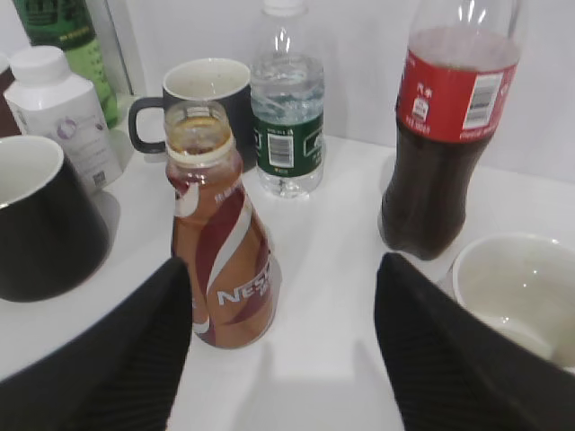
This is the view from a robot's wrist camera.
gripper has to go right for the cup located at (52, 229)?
No
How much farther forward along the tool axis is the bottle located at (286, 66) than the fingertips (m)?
~0.230 m
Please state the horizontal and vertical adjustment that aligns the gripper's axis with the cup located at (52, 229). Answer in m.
0.142 m left and 0.058 m down
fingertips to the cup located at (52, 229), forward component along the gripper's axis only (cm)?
~14.8 cm
